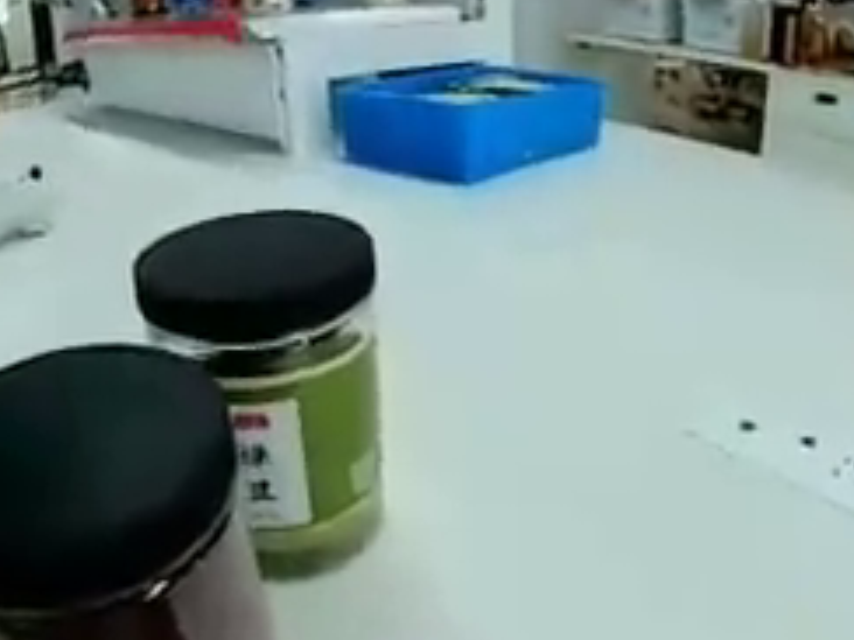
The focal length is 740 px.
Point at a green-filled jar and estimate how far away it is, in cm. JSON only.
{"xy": [264, 295], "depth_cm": 22.4}
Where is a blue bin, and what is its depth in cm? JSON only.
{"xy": [463, 124], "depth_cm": 69.7}
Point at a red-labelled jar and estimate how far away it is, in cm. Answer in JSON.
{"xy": [68, 487], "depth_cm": 13.9}
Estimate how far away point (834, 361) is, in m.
0.41
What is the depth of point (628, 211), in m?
0.65
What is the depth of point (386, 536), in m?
0.30
